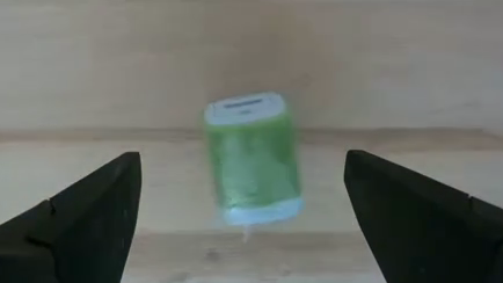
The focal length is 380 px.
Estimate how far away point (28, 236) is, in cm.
6.1
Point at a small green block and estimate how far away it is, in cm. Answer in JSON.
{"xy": [253, 160], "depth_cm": 12.9}
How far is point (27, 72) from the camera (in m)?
0.15
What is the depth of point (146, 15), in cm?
13.8
